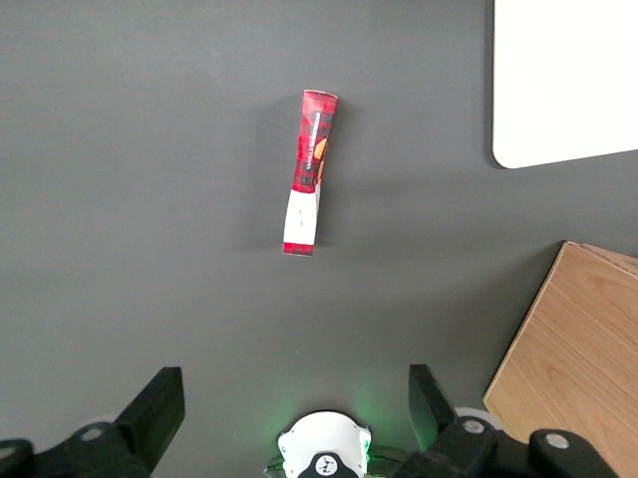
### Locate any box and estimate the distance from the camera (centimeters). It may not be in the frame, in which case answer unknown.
(308, 171), 47.3cm

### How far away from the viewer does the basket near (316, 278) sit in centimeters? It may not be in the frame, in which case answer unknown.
unknown

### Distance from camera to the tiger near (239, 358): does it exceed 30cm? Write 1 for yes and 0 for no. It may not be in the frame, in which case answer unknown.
unknown

